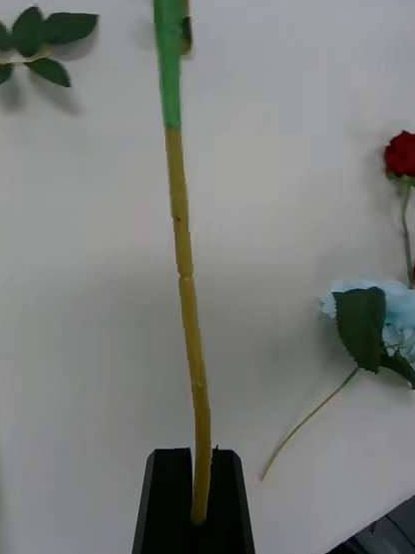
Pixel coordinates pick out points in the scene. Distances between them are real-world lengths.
the spot at (x=78, y=206) → the spot at (x=135, y=331) length: 141 millimetres
far object the spot at (x=90, y=72) vs the spot at (x=298, y=95): the spot at (x=298, y=95)
the spot at (x=78, y=206) z distance from camera: 395 millimetres
camera-nearest of the spot at (x=97, y=533) and the spot at (x=383, y=499): the spot at (x=97, y=533)
depth to the spot at (x=147, y=400): 403 millimetres
distance camera to the spot at (x=135, y=331): 405 millimetres
